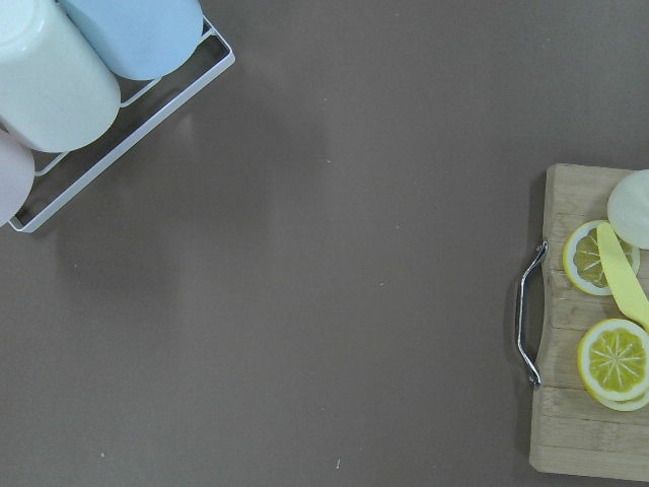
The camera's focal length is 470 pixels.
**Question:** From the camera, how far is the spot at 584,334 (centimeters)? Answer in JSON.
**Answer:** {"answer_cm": 32.8}

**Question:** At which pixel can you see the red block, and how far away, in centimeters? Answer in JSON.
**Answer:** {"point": null, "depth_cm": null}

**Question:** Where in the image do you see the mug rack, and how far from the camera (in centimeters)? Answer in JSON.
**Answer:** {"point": [138, 135], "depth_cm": 37.4}

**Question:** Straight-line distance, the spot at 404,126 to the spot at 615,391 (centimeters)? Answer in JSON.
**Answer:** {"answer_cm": 24.3}

